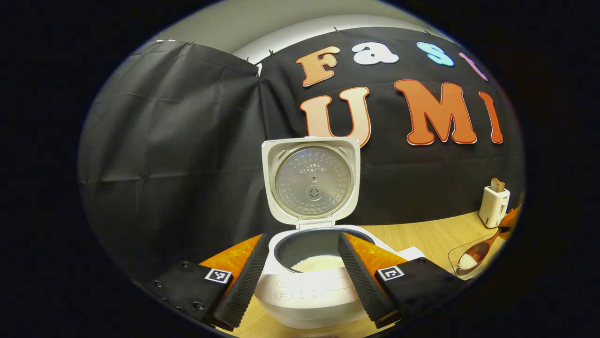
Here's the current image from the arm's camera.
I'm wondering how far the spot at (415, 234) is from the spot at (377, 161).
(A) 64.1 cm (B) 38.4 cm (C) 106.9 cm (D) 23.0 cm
(B)
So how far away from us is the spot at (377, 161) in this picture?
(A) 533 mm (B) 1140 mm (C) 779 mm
(A)
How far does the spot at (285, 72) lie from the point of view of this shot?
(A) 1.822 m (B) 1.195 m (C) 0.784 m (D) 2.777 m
(C)
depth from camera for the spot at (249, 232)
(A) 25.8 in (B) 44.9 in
(A)
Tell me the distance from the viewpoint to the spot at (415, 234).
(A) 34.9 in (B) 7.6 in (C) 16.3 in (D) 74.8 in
(C)
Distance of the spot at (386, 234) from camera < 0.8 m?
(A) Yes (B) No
(A)
